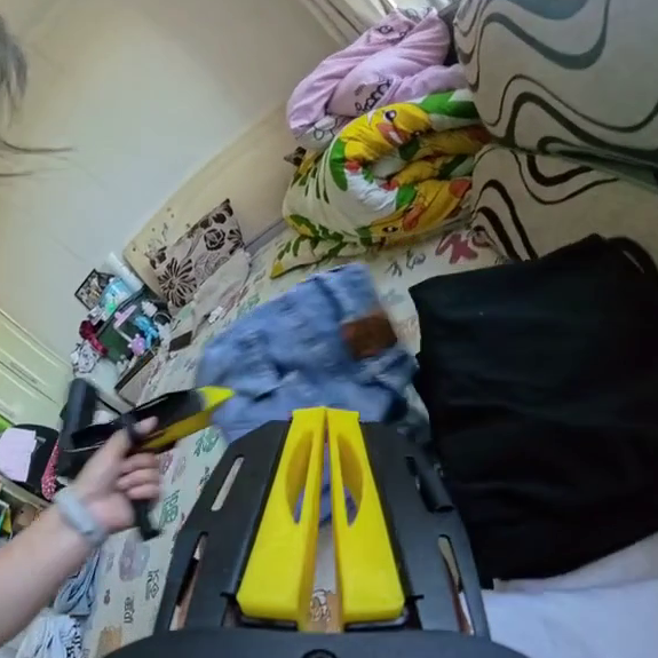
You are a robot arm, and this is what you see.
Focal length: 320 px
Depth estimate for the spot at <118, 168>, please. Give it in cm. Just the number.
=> 160.4
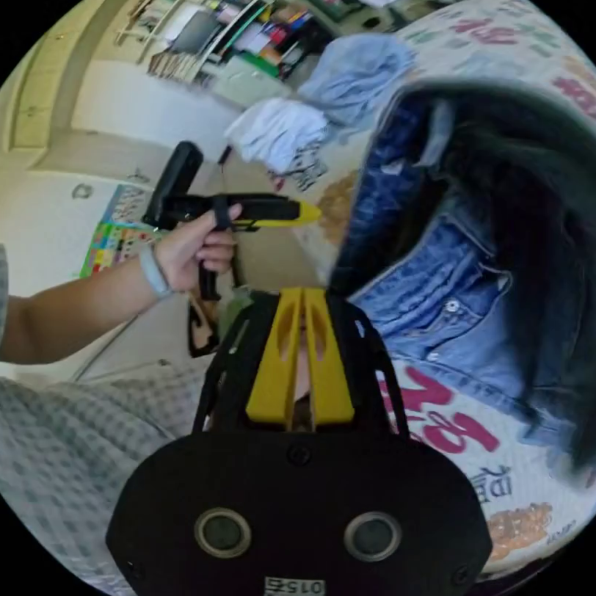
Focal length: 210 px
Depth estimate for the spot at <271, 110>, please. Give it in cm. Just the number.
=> 23.5
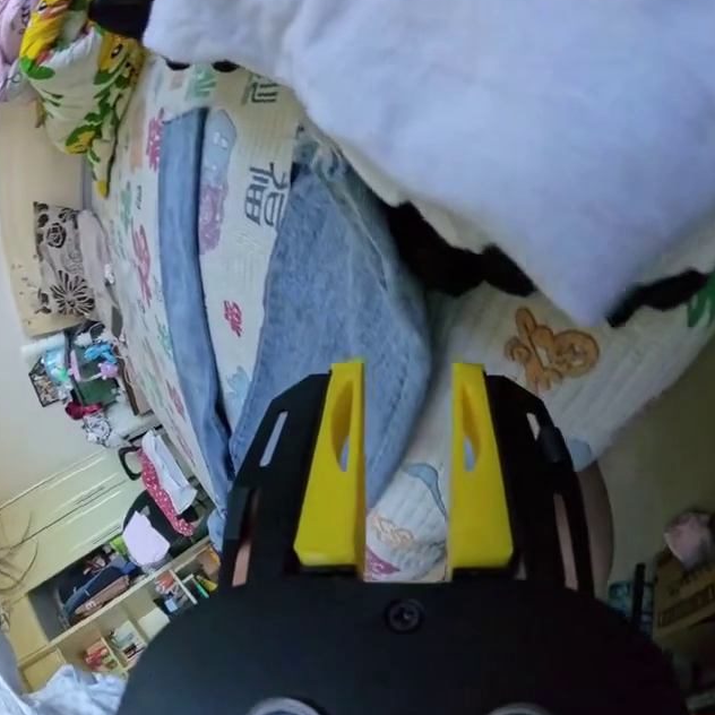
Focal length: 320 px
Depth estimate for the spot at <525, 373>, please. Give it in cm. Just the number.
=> 15.9
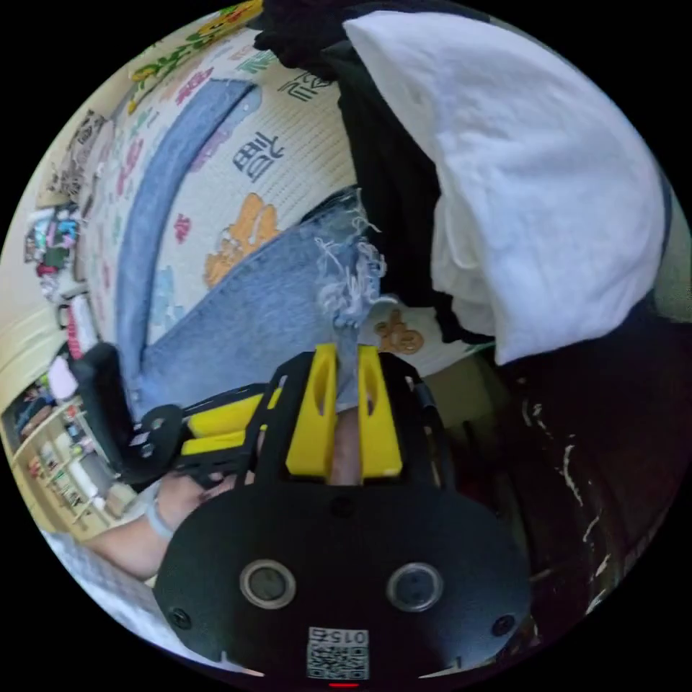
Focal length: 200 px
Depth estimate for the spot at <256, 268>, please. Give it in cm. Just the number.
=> 18.9
